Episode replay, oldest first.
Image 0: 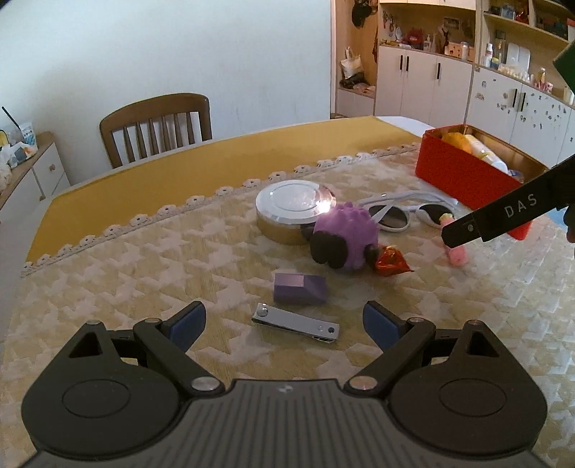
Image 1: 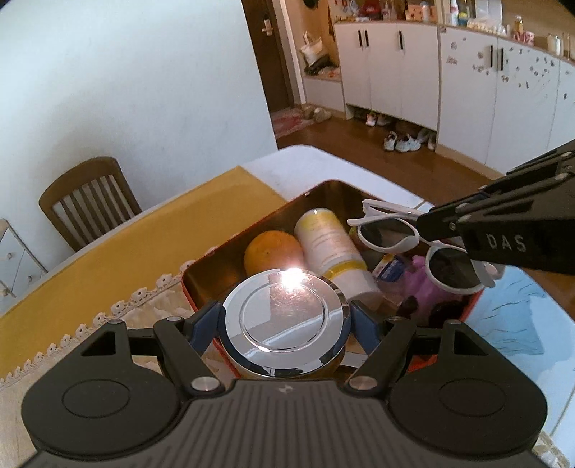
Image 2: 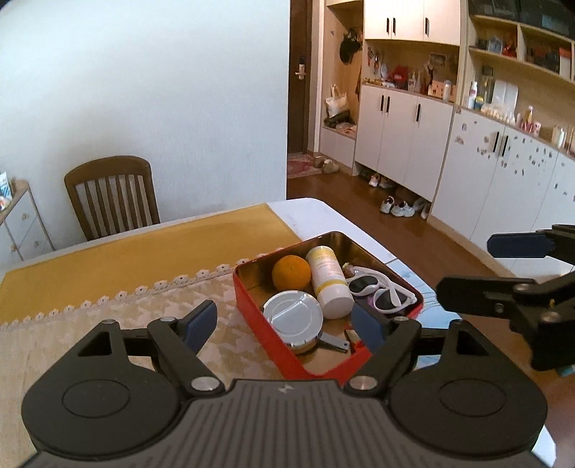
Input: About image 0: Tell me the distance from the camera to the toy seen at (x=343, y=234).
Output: About 18.7 cm
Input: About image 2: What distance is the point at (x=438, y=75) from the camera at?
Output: About 166.9 cm
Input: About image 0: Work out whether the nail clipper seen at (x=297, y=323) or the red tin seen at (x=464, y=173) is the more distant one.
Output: The red tin
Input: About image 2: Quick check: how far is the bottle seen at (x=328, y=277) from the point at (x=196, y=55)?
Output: About 105.1 cm
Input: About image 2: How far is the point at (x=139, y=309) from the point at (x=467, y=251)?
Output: About 206.3 cm
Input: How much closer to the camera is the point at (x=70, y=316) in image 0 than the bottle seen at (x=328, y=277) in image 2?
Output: 17.2 cm
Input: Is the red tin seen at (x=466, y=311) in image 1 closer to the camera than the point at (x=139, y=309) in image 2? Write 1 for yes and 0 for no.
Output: 1
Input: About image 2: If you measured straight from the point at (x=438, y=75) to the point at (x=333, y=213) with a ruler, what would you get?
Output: About 208.0 cm
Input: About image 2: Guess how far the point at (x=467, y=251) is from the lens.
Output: About 167.3 cm
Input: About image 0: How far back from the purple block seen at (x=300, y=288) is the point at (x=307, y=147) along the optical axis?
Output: About 21.8 cm
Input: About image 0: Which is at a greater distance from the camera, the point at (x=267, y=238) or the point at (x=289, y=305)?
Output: The point at (x=267, y=238)
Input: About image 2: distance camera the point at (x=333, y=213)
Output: About 58.5 cm
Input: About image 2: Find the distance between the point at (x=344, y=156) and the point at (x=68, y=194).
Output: About 251.3 cm
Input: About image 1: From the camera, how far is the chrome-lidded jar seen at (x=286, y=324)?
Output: About 13.5 cm
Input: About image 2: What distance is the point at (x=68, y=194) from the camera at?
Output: About 86.5 cm
